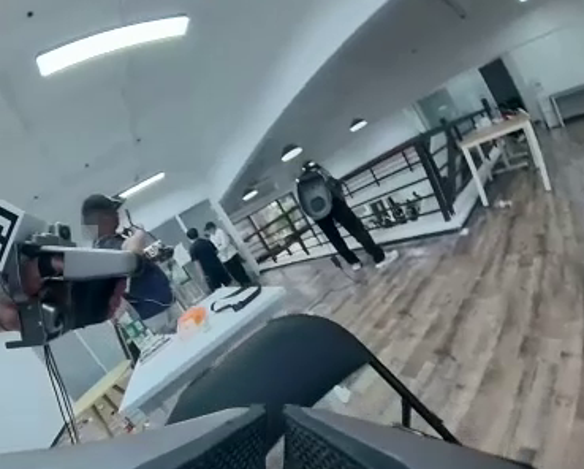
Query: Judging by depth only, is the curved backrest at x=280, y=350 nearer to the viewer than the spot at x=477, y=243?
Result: yes
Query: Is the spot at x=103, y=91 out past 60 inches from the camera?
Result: yes
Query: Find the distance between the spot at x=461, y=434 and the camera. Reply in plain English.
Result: Along the camera's viewing axis, the spot at x=461, y=434 is 56.6 centimeters out.
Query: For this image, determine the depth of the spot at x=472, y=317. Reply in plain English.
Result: The distance from the camera to the spot at x=472, y=317 is 109.6 centimeters.
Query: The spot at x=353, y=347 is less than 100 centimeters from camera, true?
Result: yes
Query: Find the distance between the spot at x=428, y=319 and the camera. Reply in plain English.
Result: From where the picture was taken, the spot at x=428, y=319 is about 129.1 centimeters away.
